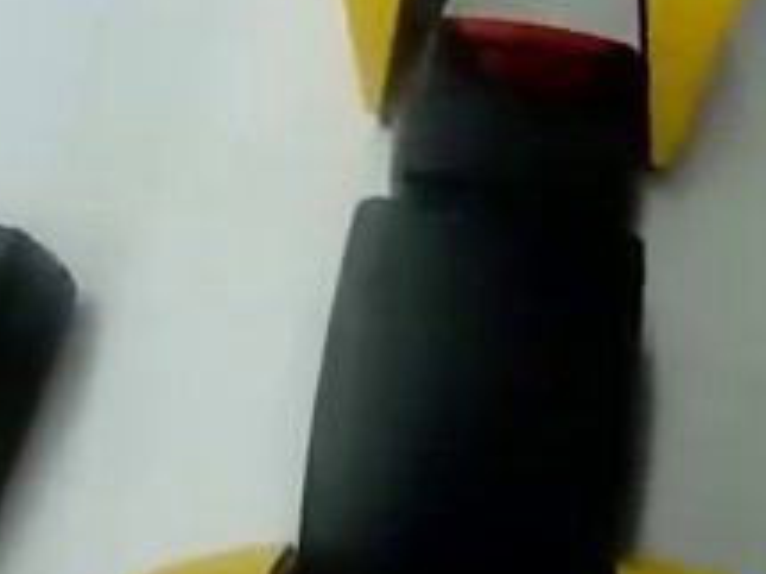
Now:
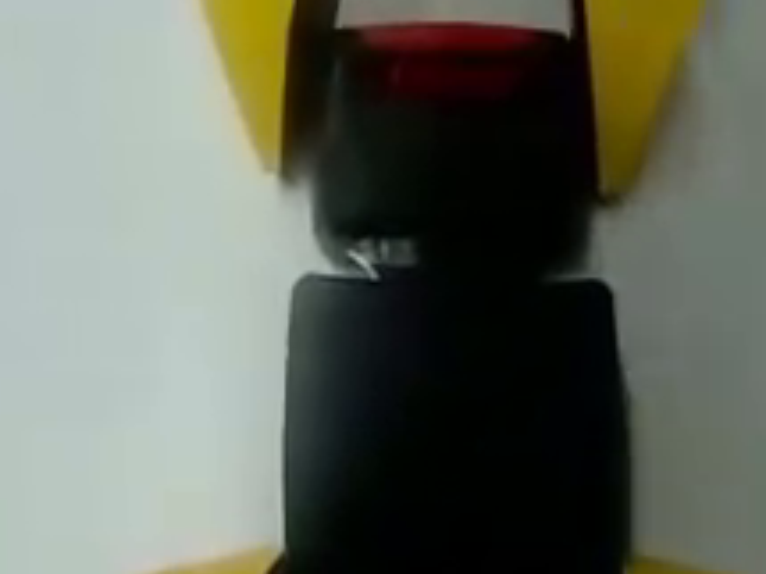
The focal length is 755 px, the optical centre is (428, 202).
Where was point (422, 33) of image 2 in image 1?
moved
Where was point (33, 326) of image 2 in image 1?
out of view
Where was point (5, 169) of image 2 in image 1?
out of view
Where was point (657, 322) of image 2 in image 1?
[138, 279]
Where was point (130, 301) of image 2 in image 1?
out of view
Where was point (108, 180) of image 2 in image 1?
out of view
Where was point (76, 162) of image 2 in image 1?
out of view
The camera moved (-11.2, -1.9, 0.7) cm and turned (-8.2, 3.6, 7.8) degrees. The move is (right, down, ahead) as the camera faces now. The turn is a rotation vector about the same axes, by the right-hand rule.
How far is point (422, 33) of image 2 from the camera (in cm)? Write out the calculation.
Match in image 1: it moved, so can't triangulate
Estimated depth ≈ 13.5 cm
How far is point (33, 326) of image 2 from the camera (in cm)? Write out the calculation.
Match in image 1: out of view, so can't triangulate
Estimated depth ≈ 13.8 cm
